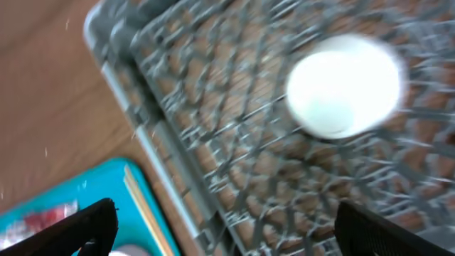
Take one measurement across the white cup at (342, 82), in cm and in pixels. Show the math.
Physical size ≈ 10.4 cm
Endpoints: (313, 49), (379, 123)
Size in pixels = √((379 - 313)² + (123 - 49)²) = 99 px
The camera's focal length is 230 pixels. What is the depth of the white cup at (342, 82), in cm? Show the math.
Depth = focal length × physical size / size in pixels = 230 × 10.4 / 99 = 24.2 cm
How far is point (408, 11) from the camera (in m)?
0.30
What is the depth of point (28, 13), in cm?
43.8
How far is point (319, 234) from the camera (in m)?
0.35
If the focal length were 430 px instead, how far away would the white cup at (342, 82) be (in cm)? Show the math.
Depth = focal length × physical size / size in pixels = 430 × 10.4 / 99 = 45.2 cm
